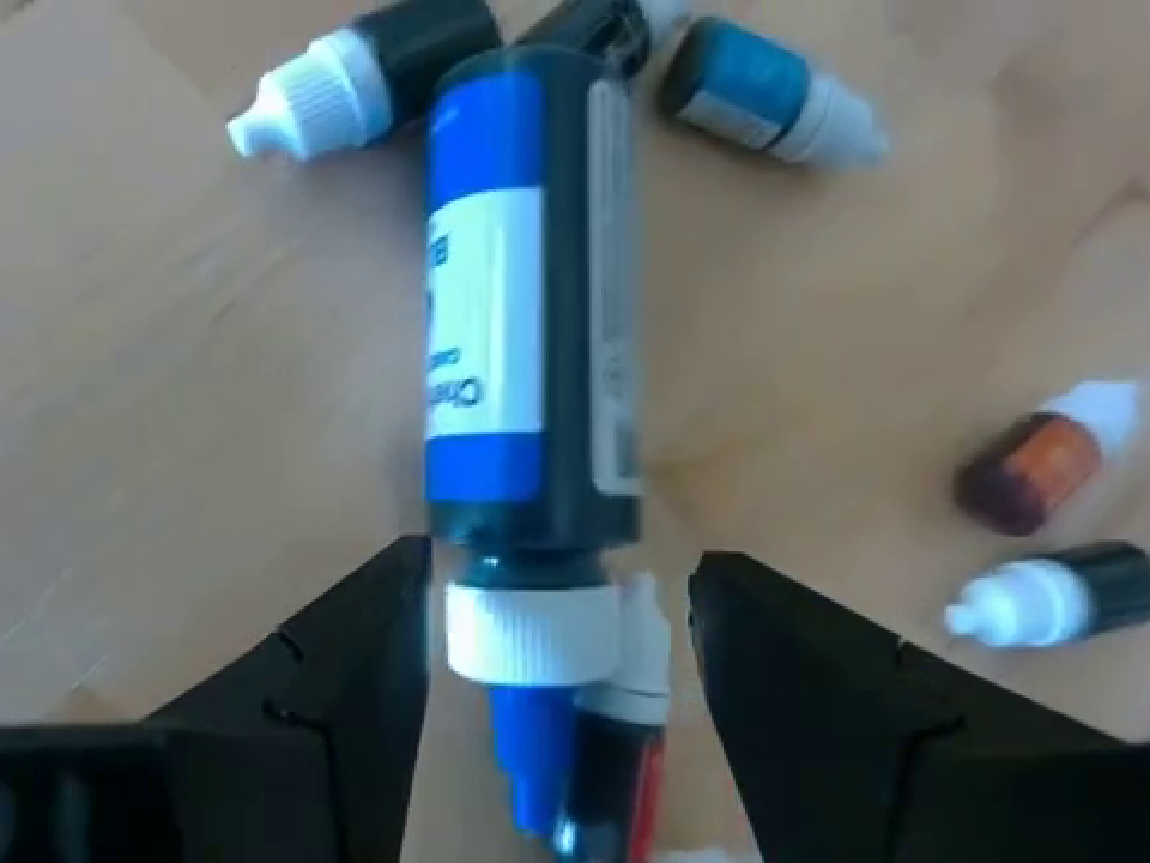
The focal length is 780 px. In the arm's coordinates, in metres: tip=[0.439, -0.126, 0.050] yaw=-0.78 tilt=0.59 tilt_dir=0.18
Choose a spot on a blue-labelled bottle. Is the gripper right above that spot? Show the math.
Blue-labelled bottle: at (533, 483)
Going straight down, the gripper lands at: (557, 573)
Error right in the image ≈ -0.006 m
Error up in the image ≈ 0.013 m
Image right, in the arm's axes = (cos(yaw), sin(yaw)) = (cos(-0.78), sin(-0.78)) = (0.711, -0.703)
Image up, in the arm's axes = (-sin(yaw), cos(yaw)) = (0.703, 0.711)
Move = error right * image right + error up * image up = -0.006 * (0.711, -0.703) + 0.013 * (0.703, 0.711) = (0.005, 0.013) m
Goal = tip + move = (0.439, -0.126) + (0.005, 0.013) = (0.444, -0.113) m
Distance to move = sqrt(0.005^2 + 0.013^2) = 0.014 m
Lined up (within 0.02 m)? 0.014 < 0.02, so yes
